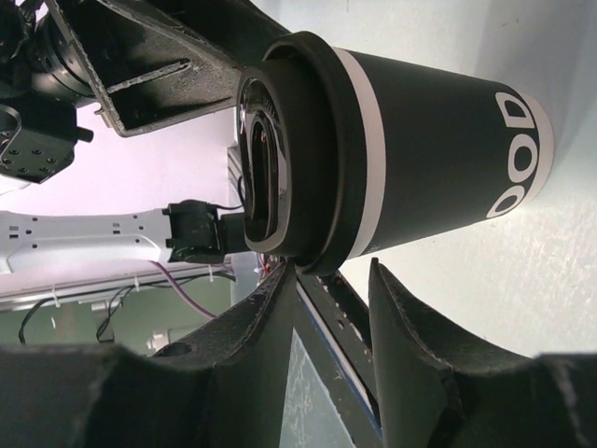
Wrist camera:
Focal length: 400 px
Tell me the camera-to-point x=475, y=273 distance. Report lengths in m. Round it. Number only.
0.22
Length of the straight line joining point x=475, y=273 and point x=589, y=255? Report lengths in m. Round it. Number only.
0.07
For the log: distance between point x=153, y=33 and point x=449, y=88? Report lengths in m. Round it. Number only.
0.13
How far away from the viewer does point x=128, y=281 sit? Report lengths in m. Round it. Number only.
0.93
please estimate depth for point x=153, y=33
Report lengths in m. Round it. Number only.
0.19
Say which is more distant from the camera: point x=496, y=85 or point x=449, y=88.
point x=496, y=85
